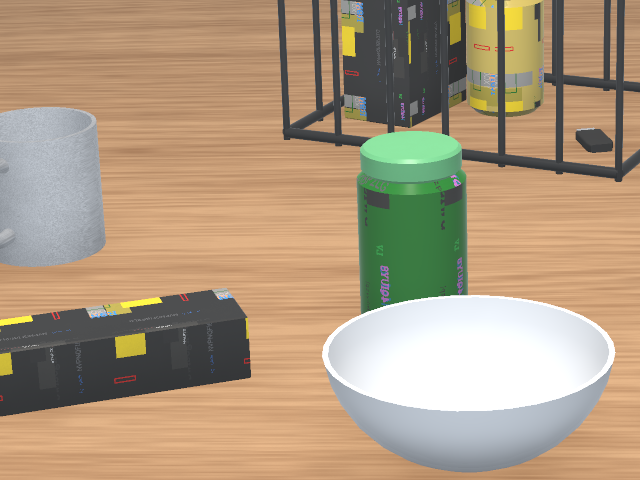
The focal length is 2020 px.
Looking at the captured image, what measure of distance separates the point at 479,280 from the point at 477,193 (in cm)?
17.2

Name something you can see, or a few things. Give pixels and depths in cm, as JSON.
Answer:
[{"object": "jar", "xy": [411, 218], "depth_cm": 117.7}]

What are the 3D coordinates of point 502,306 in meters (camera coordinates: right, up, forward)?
(0.101, -0.037, 1.119)

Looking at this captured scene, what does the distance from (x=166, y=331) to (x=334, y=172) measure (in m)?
0.400

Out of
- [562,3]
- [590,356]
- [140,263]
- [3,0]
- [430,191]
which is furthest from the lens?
[3,0]

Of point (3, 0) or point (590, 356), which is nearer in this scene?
point (590, 356)

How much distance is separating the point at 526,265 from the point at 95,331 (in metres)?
0.318

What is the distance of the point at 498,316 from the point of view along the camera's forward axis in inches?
44.11

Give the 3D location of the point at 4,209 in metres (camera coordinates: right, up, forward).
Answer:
(-0.209, 0.020, 1.339)

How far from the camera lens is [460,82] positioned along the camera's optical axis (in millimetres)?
1666

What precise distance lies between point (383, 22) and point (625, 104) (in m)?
0.216

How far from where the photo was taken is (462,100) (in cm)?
167.4

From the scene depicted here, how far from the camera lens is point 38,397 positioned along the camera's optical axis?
3.704 ft

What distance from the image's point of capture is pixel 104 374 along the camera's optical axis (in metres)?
1.136

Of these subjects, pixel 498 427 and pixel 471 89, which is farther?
pixel 471 89

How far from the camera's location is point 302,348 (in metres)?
1.202

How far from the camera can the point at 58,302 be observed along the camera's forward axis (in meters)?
1.286

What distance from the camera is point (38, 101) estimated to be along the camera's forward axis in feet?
5.657
